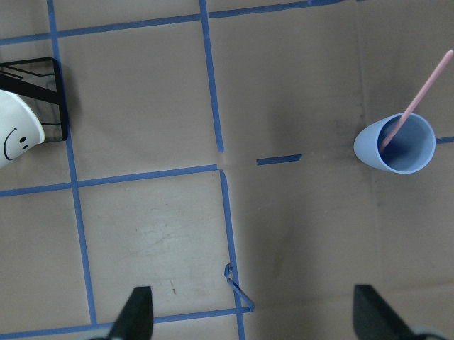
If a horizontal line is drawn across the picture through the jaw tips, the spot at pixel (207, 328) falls below it.
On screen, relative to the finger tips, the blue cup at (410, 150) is higher.
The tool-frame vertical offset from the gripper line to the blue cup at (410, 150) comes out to 55 millimetres up.
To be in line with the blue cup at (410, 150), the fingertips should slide 243 millimetres right.
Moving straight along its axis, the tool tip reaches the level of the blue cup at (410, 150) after 307 millimetres.
